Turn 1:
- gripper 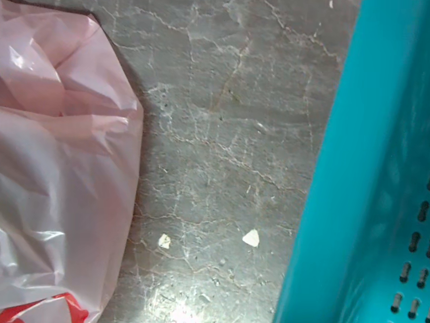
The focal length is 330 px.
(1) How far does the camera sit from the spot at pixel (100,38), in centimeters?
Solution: 21.2cm from the camera.
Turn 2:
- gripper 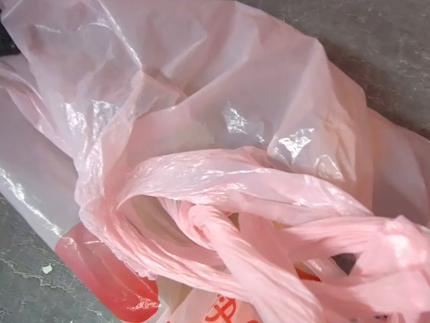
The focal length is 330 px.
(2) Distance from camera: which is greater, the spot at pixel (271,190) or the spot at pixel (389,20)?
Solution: Looks like the spot at pixel (389,20).
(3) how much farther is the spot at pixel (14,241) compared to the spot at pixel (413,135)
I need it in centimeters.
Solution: Roughly 9.9cm farther from the camera.
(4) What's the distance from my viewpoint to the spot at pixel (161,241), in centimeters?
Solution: It's roughly 17.2cm from the lens.
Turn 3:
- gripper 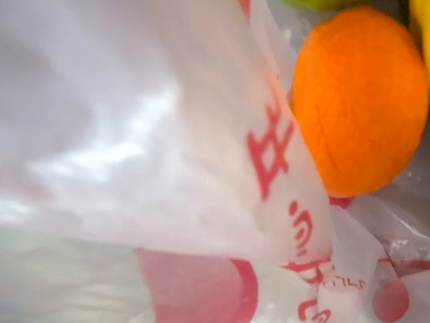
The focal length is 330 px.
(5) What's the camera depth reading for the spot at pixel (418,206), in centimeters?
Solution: That's 13.2cm.
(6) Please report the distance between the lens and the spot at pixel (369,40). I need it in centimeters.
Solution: 9.4cm from the camera.
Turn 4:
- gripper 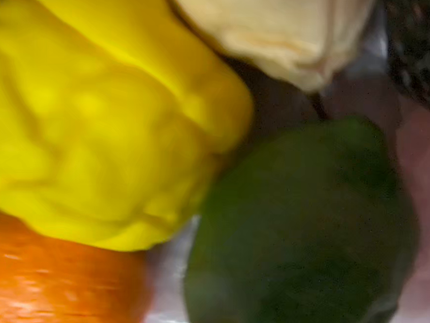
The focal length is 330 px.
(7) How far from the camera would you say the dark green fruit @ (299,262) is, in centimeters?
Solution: It's 7.6cm away.
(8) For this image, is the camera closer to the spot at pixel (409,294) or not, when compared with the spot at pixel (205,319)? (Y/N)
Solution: N.
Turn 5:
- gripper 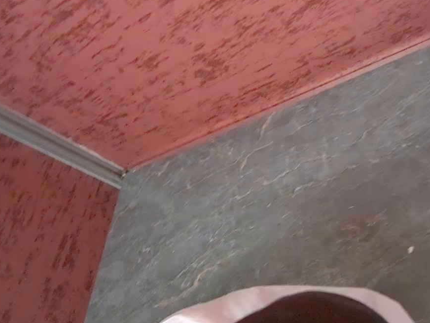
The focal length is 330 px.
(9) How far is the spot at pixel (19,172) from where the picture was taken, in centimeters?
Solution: It's roughly 81.5cm from the lens.
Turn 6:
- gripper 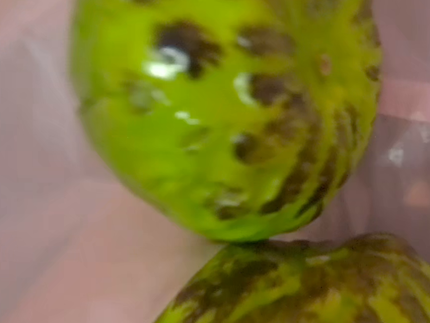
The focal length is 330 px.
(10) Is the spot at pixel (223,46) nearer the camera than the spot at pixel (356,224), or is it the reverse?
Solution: Going with the spot at pixel (223,46).
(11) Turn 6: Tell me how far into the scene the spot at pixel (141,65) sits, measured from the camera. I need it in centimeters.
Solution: Approximately 6.4cm.
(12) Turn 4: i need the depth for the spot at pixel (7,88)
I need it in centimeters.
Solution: The spot at pixel (7,88) sits about 8.5cm away.
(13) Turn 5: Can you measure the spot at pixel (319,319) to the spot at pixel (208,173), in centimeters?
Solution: It's about 60.3cm.
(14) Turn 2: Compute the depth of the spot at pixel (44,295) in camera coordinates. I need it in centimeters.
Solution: Maybe 32.8cm.
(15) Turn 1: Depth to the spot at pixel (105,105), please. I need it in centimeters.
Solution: Somewhere near 19.8cm.
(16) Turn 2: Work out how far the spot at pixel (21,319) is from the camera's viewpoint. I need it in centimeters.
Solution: Depth: 32.6cm.
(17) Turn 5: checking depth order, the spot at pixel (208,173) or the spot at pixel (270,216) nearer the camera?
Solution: the spot at pixel (270,216)
